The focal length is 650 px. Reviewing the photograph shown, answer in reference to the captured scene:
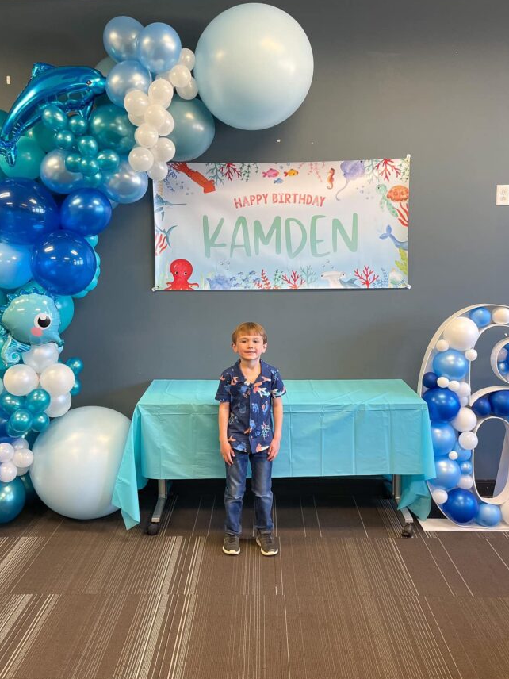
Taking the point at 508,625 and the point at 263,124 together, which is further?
the point at 263,124

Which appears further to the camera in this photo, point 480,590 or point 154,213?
point 154,213

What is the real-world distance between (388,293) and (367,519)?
3.79 ft

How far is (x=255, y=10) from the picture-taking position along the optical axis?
2.74 metres

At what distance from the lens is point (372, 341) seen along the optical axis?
3475mm

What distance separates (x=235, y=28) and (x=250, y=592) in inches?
91.2

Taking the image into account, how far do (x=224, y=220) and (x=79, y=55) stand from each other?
1.13 metres

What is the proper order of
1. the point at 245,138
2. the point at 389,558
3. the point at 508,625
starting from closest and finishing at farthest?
the point at 508,625, the point at 389,558, the point at 245,138

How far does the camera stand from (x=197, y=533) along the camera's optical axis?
10.1ft

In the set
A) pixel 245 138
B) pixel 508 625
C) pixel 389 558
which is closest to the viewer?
pixel 508 625

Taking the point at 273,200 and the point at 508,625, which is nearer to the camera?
the point at 508,625

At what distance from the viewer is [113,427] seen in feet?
10.1

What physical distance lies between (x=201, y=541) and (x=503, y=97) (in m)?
2.69

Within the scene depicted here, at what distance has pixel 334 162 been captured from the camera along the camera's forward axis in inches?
132

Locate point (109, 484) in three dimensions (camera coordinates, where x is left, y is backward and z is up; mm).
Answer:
(680, -3016, -674)

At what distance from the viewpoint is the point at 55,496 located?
3.01 m

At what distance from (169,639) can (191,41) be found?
2.74 m

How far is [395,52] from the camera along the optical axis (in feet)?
10.8

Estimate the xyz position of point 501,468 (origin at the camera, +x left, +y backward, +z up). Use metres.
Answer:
(-1.24, -3.32, -0.65)

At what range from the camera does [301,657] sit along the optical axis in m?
2.17

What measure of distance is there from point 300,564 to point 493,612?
2.51 feet

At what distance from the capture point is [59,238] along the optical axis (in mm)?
2758

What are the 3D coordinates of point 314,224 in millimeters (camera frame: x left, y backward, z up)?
(-313, -3376, 606)
